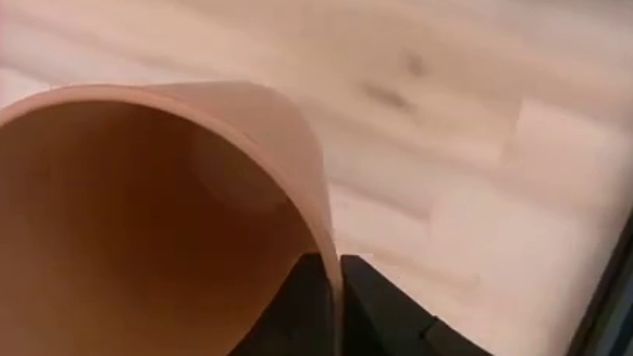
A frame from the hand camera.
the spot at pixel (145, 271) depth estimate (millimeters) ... 155
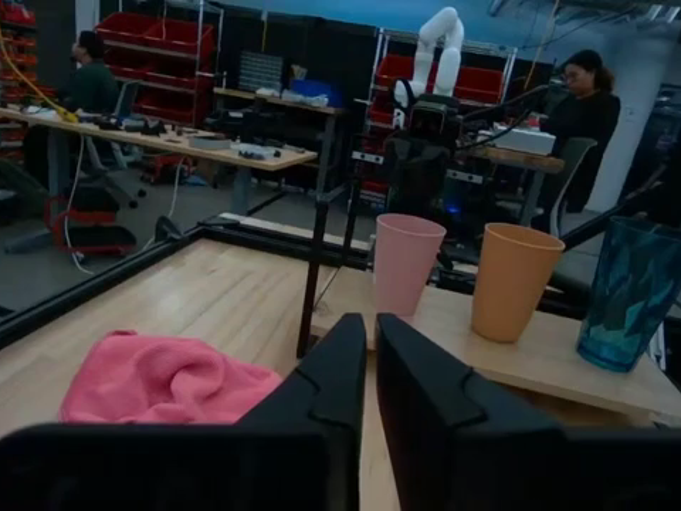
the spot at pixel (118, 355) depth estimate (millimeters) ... 421
